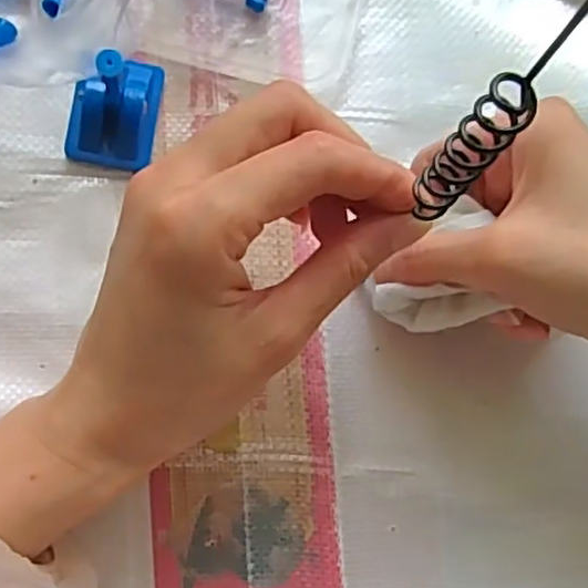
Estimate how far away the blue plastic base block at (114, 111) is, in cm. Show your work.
Endpoints: (119, 52), (98, 166)
Physical span ≈ 4.6 cm
Span in the image = sqrt((119 - 98)^2 + (166 - 52)^2) = 116 px
Focal length ≈ 700 px
Depth = focal length * physical span / span in the image = 700 * 4.6 / 116 = 27.8 cm
